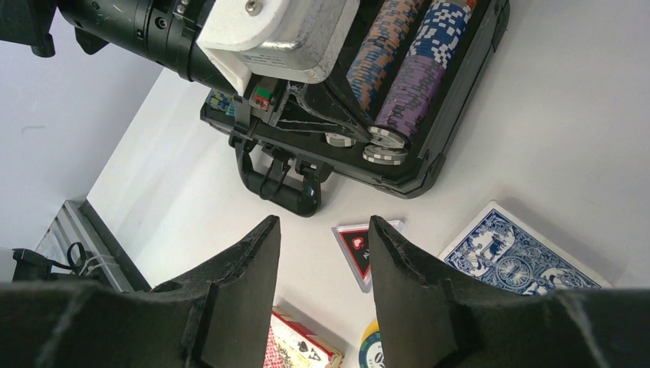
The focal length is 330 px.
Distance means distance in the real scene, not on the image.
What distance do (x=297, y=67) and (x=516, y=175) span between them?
0.733 ft

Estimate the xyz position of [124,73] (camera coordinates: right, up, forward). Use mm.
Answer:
(-441, 240, 710)

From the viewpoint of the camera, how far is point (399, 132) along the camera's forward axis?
0.27 m

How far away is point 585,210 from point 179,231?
46.7 cm

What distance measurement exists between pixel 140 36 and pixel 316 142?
17.4 centimetres

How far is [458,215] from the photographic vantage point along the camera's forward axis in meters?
0.28

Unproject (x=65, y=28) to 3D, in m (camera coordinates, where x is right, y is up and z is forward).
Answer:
(-0.493, 0.292, 0.614)

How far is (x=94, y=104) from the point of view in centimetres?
69.1

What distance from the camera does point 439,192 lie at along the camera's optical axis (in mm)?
297

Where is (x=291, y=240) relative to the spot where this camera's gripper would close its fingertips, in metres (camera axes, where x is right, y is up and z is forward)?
(-0.038, -0.045, 0.214)

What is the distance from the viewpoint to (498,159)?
280 mm

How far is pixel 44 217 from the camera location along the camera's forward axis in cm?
70.0

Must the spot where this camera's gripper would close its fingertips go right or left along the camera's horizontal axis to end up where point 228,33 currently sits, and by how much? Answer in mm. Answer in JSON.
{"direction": "left", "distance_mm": 33}

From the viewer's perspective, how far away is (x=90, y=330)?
0.112 ft

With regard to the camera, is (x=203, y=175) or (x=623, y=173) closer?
(x=623, y=173)

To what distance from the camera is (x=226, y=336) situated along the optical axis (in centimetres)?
6.9

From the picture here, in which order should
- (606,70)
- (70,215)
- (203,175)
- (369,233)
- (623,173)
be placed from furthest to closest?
(70,215) > (203,175) > (606,70) > (623,173) > (369,233)

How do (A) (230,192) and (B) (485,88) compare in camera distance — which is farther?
(A) (230,192)

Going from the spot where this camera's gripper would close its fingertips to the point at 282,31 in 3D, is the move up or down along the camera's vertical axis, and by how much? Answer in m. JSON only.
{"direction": "up", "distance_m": 0.067}

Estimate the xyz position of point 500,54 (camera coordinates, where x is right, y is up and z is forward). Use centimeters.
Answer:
(16.4, 12.3, 31.1)

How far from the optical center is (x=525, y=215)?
25.5 cm

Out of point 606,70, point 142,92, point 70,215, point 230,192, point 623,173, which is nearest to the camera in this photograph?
point 623,173

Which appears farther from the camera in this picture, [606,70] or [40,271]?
[40,271]

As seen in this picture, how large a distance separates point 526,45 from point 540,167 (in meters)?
0.12

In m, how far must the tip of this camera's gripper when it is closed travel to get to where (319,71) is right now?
0.06

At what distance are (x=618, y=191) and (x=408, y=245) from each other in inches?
8.61

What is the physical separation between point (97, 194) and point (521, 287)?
2.422 feet
